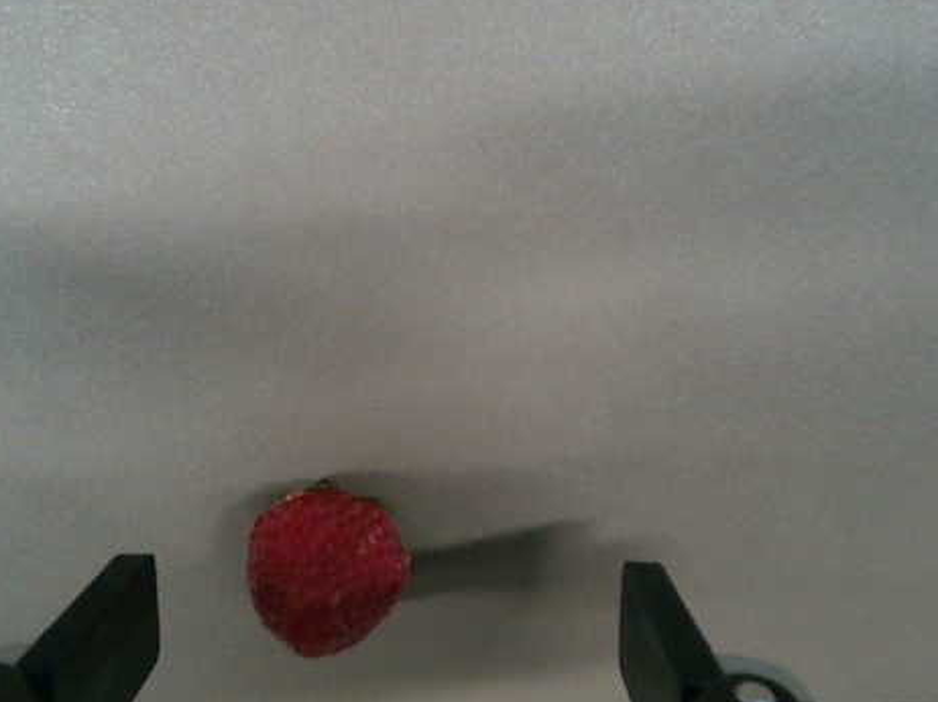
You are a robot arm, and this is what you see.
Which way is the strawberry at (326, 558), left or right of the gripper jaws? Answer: Left
